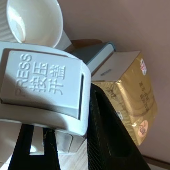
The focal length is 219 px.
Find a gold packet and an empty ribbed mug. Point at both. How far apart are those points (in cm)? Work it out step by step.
Gold packet: at (133, 96), depth: about 34.1 cm
Empty ribbed mug: at (25, 15), depth: about 32.7 cm
Difference across the image: about 20.7 cm
Depth difference = 34.1 - 32.7 = 1.4 cm
Straight-line distance = sqrt(difference across the image^2 + depth difference^2) = sqrt(20.7^2 + 1.4^2) = 20.7 cm
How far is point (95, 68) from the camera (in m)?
0.37
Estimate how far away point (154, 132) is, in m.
0.58
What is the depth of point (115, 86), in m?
0.32
